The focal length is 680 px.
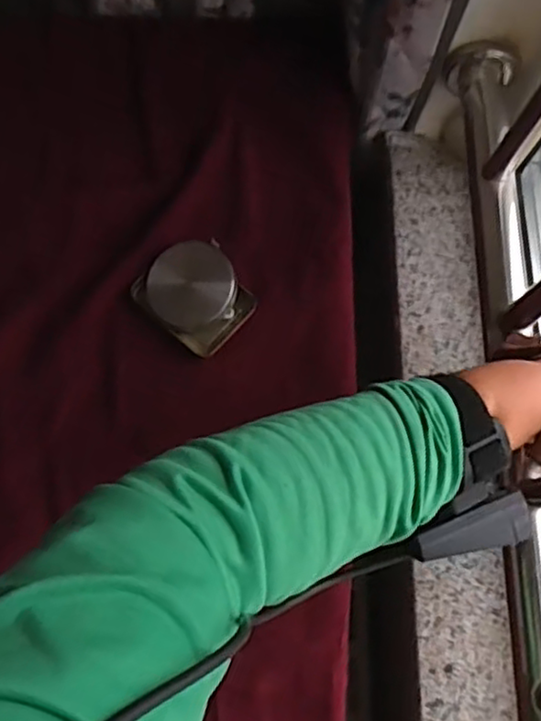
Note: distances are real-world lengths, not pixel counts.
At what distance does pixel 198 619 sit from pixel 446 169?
56.7 centimetres

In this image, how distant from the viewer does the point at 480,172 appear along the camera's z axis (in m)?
0.567

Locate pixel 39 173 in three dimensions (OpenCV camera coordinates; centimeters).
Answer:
(-22.3, -18.1, 64.4)

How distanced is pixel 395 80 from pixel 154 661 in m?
0.546

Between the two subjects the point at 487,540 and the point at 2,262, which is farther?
the point at 2,262

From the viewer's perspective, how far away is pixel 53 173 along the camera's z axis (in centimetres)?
64.8

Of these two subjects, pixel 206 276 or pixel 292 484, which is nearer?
pixel 292 484

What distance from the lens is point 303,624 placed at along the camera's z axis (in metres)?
0.544

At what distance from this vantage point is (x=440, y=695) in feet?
1.879

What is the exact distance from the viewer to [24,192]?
635 mm

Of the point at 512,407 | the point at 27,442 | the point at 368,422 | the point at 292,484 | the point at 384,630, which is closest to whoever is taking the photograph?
the point at 292,484

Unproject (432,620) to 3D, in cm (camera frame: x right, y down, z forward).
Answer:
(13.4, 21.6, 58.9)

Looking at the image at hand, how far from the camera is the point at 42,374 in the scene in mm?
580

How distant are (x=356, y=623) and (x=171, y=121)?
0.558m

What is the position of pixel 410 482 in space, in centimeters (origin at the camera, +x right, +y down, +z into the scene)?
(6.8, 5.9, 34.0)

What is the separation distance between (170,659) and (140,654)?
0.011 metres

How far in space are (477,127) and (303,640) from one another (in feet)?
1.447

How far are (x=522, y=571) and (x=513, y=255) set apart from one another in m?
0.238

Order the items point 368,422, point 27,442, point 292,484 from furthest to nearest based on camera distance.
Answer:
point 27,442 → point 368,422 → point 292,484

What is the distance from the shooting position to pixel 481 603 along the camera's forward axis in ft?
1.949

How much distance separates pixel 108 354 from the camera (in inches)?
23.04

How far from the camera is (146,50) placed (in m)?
0.668

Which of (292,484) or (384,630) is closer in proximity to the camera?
(292,484)
